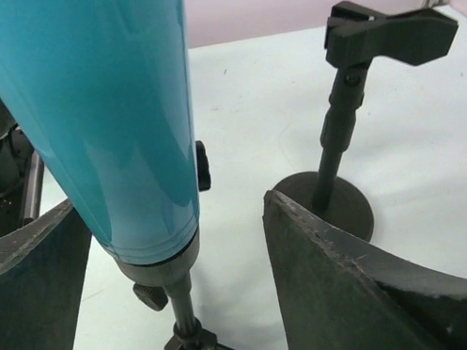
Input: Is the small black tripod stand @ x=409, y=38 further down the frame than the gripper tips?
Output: No.
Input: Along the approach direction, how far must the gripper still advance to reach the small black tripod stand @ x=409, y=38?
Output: 14.6 centimeters.
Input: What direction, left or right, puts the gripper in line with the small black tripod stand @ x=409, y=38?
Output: Right.
